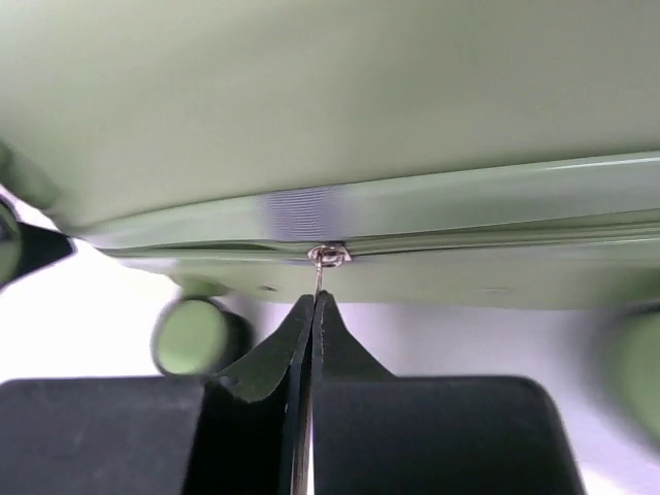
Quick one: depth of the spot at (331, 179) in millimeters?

131 mm

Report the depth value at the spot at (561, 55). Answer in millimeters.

87 mm

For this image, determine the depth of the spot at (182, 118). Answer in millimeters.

126 mm

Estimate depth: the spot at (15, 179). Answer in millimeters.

174 mm

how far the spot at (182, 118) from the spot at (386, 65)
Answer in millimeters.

66 mm

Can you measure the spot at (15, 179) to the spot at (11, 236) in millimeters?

37 mm

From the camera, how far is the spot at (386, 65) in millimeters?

97 mm

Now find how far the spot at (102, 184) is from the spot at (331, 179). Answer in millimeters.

99 mm

